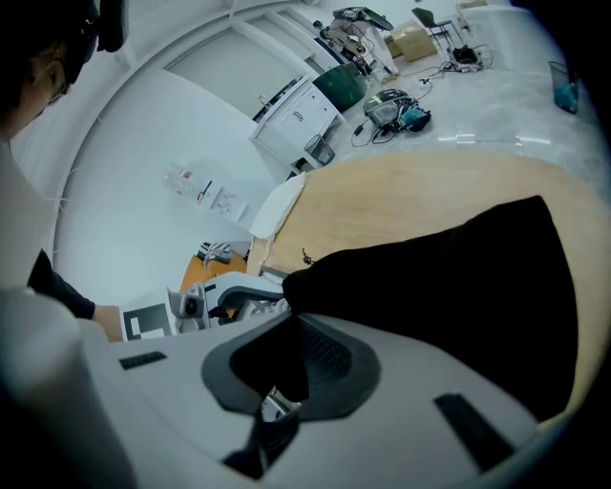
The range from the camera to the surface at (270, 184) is 67.2in.
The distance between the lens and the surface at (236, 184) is 58.9in.
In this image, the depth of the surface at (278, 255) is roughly 16.9in.
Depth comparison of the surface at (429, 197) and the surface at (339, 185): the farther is the surface at (339, 185).
